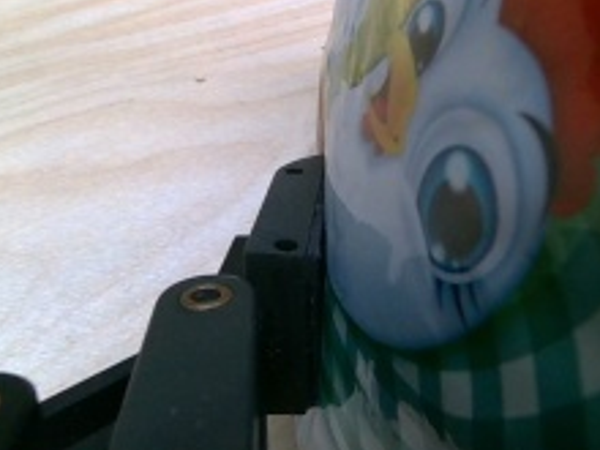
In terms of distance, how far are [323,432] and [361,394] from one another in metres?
0.016

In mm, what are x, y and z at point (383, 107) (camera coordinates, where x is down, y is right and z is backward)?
(-14, 10, -71)

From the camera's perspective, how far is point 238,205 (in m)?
0.138

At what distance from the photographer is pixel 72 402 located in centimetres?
7.5

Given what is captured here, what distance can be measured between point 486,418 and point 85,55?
0.434 ft

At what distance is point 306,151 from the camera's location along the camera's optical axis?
0.151 metres

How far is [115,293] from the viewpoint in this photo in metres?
0.121

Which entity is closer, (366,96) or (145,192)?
(366,96)

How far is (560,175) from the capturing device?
1.93 inches

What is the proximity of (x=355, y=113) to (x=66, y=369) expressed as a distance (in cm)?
7.1

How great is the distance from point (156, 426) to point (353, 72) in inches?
1.96

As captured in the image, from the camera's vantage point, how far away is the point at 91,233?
0.127m

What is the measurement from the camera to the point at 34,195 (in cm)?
12.9

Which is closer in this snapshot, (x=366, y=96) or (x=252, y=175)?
(x=366, y=96)

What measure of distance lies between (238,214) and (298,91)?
0.146 feet

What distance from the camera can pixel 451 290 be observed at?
61mm

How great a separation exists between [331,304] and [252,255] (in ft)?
0.043

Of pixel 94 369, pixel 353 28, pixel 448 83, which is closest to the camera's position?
pixel 448 83

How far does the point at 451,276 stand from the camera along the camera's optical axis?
0.199 feet

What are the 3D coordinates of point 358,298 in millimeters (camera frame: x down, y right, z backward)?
(9, 8, -76)

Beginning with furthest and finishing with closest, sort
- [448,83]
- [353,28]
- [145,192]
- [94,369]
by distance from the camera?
[145,192]
[94,369]
[353,28]
[448,83]

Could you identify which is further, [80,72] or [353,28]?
[80,72]

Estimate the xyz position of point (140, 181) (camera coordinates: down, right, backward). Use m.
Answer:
(-0.010, -0.034, -0.136)
